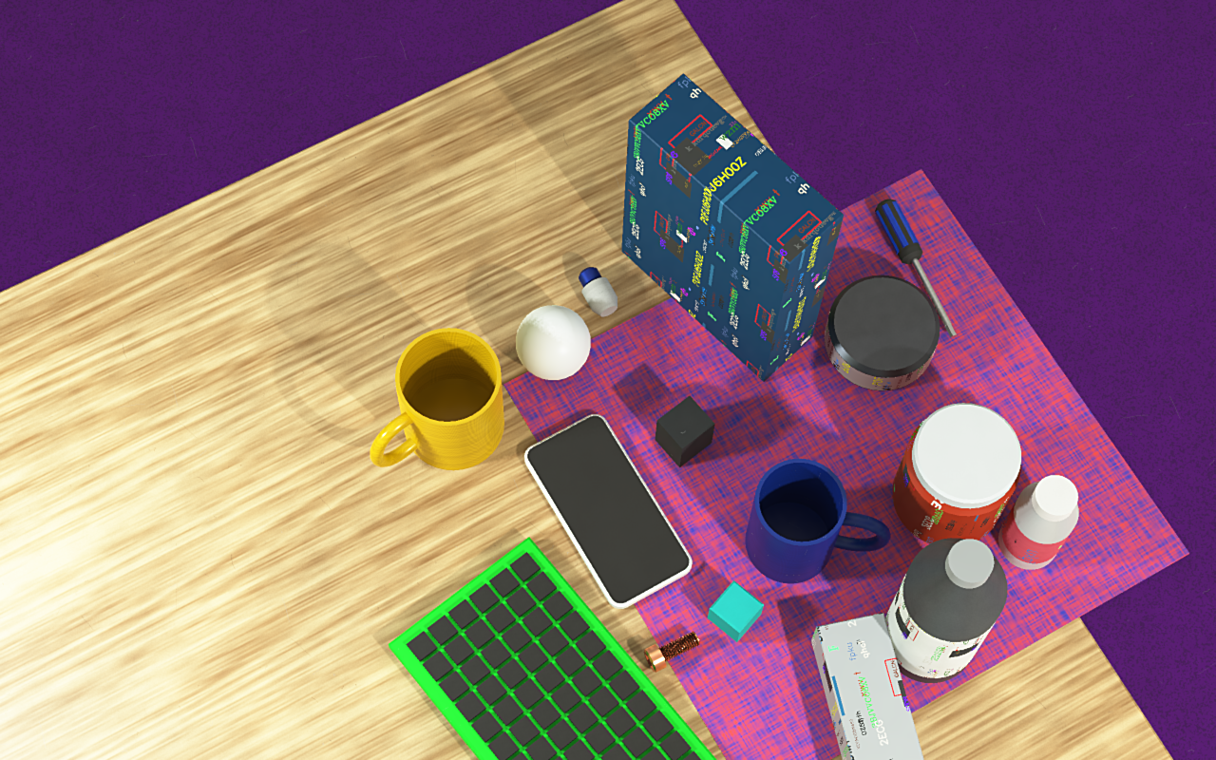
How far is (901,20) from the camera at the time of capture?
2.76 meters

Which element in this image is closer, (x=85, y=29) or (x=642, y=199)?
(x=642, y=199)

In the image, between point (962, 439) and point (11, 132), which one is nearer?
point (962, 439)

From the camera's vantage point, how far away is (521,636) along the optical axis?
1589mm

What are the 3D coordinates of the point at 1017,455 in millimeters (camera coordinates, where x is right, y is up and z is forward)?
(291, -54, 1562)

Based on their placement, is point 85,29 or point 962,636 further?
point 85,29

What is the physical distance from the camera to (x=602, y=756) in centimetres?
155.7

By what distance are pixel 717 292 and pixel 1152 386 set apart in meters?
1.10

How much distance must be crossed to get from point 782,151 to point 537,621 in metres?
1.21

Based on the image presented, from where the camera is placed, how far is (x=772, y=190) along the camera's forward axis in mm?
1513

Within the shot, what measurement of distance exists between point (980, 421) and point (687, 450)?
21.8 cm

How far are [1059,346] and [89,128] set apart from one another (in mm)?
1195

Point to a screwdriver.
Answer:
[908,250]

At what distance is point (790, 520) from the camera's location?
5.380 ft

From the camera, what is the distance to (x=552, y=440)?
5.434 feet

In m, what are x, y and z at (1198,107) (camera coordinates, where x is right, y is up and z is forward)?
(0.729, 0.336, 2.718)

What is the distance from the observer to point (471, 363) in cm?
164.4

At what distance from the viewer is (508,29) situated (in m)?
2.74

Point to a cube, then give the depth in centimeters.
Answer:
[735,611], 158.7 centimeters
